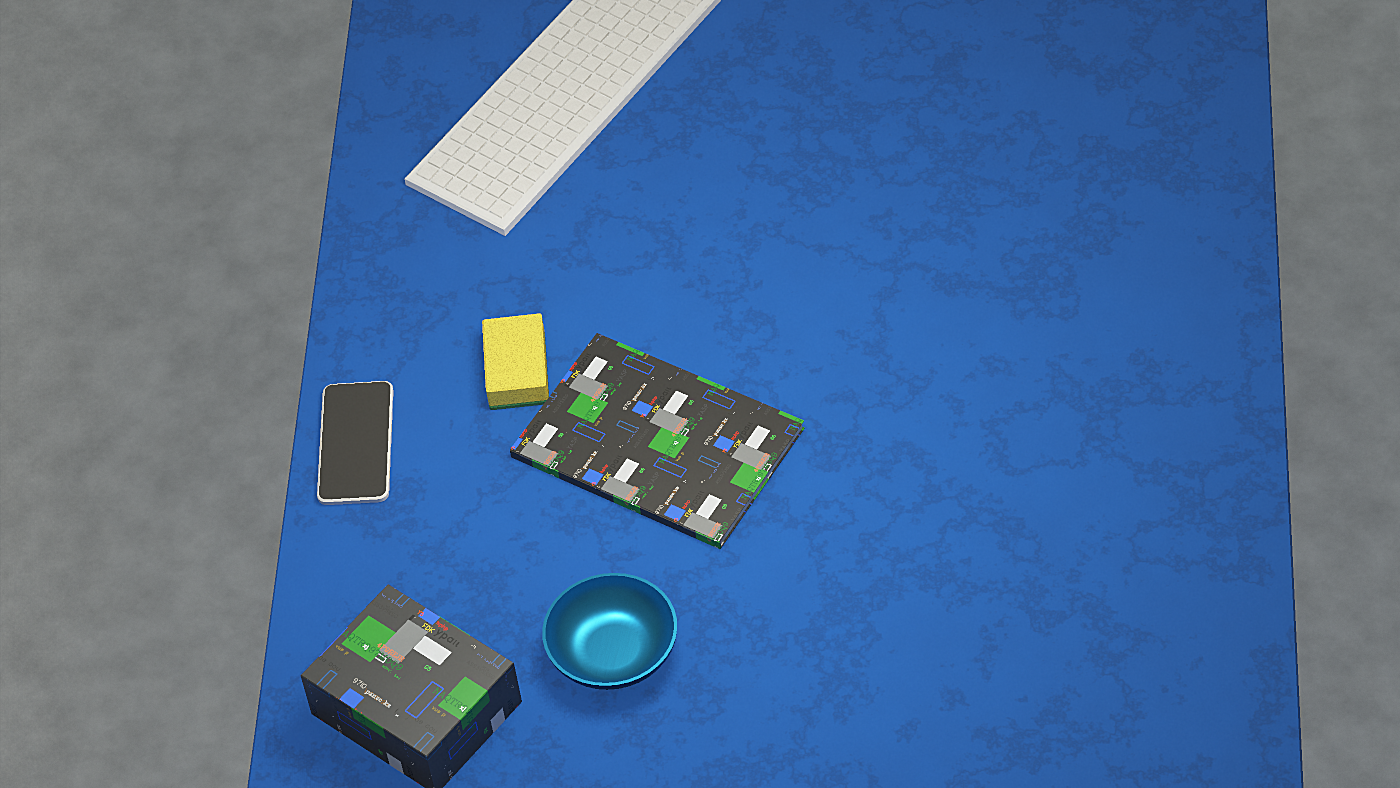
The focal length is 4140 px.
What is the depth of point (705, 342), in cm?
412.8
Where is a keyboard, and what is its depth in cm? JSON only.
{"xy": [552, 105], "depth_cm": 431.3}
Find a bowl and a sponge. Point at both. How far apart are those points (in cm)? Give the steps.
Bowl: pixel (610, 631), depth ≈ 392.2 cm
Sponge: pixel (515, 361), depth ≈ 409.2 cm
Offset in the image plane ≈ 27.5 cm
Depth offset = 409.2 - 392.2 = 17.0 cm
Straight-line distance = √(offset in the image plane² + depth offset²) = √(27.5² + 17.0²) = 32.3 cm
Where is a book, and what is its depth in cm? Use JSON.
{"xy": [658, 440], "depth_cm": 404.3}
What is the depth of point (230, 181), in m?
5.53
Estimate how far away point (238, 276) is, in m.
5.43
